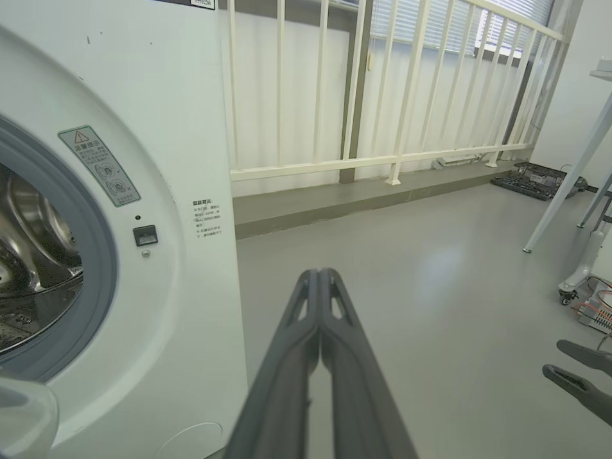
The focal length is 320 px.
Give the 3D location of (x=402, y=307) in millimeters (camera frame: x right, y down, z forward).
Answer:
(292, 236, 957)

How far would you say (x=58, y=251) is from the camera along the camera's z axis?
600 mm

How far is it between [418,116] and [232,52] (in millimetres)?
1025

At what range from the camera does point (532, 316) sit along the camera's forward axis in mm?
928

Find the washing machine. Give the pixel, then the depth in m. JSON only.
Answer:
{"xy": [189, 127], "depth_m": 0.317}

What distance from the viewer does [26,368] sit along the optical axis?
1.152ft

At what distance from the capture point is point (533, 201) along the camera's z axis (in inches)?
70.99

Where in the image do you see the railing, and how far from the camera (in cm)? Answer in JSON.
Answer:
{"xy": [406, 94], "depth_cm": 149.2}

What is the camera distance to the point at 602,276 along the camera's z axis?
3.182ft

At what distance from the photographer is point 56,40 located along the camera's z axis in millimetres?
238

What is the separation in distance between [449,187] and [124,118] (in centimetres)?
184.7

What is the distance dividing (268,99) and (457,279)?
99.0 centimetres

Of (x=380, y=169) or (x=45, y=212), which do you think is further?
(x=380, y=169)

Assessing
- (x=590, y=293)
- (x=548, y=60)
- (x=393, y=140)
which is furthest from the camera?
(x=548, y=60)

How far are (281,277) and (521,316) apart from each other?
29.89 inches

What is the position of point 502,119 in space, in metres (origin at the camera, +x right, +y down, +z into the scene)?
(1.379, -0.776, 2.120)

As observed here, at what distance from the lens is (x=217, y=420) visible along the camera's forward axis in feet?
1.745

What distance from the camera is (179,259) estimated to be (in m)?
0.382

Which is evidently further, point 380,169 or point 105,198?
point 380,169
